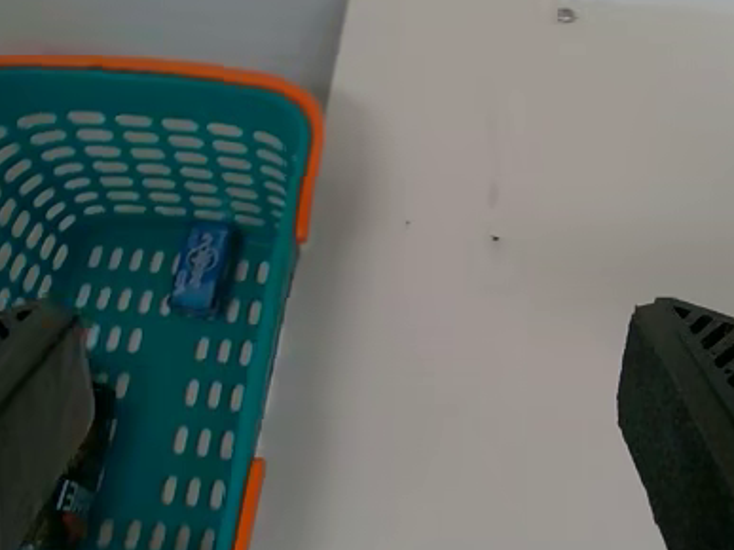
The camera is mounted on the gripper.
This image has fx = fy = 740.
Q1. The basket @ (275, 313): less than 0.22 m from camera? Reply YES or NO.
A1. NO

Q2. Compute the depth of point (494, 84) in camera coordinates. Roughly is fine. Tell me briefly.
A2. Roughly 0.54 m.

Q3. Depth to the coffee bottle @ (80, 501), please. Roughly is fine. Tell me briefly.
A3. I'd estimate 0.53 m.

